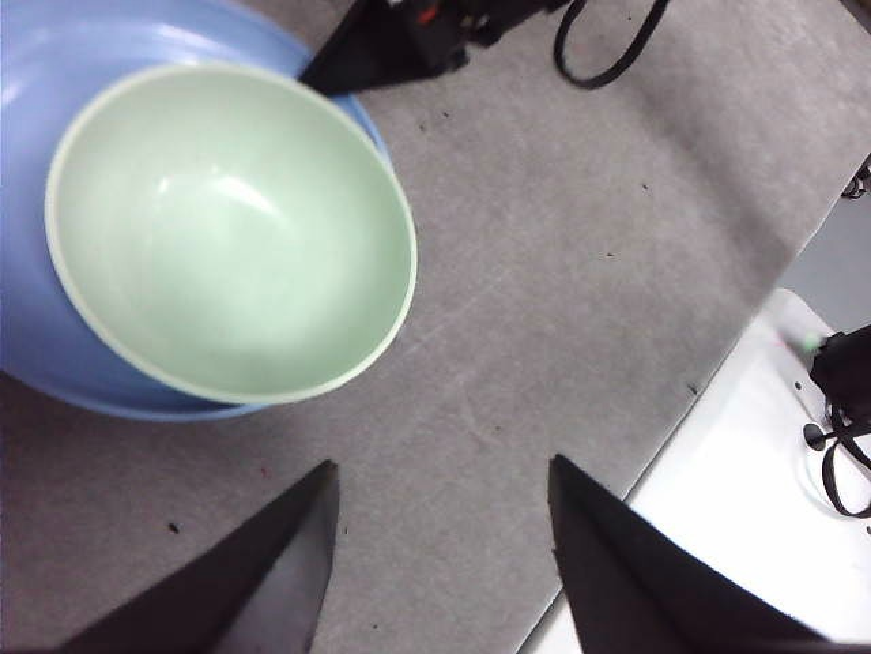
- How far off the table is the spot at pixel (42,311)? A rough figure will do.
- 3 cm
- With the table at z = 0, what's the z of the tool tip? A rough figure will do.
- 18 cm
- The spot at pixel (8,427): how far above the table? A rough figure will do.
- 0 cm
